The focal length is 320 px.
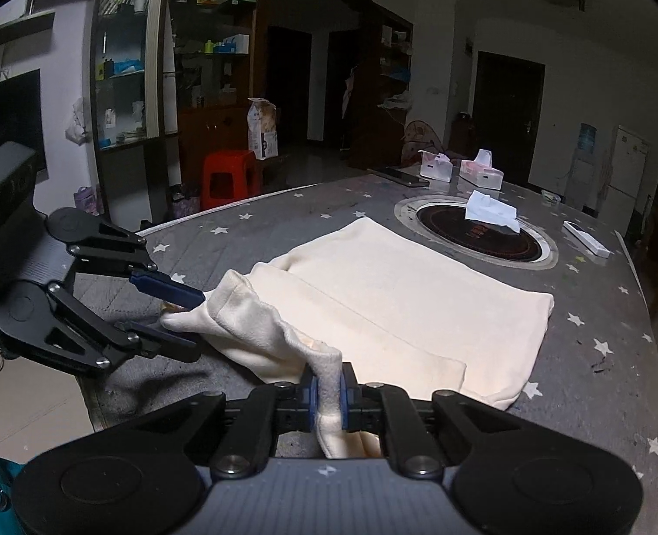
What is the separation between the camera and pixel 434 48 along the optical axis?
340.0 centimetres

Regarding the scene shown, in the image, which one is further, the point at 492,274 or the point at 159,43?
the point at 159,43

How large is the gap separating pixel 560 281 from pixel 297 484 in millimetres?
474

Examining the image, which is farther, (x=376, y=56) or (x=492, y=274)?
(x=376, y=56)

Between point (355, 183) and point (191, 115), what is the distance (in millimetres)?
1746

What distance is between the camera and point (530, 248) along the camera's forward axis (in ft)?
1.563

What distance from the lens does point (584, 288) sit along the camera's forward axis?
37.0 centimetres

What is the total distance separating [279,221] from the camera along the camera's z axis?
1.570 ft

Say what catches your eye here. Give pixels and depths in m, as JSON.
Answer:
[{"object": "grey tablecloth", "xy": [284, 208], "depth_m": 0.532}]

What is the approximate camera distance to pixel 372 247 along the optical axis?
400 millimetres

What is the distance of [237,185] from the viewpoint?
1983 millimetres

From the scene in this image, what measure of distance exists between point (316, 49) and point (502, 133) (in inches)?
123.28

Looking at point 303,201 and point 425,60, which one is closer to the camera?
point 303,201

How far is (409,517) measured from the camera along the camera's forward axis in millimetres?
39

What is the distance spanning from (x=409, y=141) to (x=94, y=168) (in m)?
3.765

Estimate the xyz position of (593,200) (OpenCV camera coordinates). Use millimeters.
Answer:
(3682, -1017, 3311)

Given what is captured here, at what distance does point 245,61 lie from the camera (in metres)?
2.134

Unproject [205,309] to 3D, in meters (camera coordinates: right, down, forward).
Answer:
(-0.084, 0.027, 0.208)
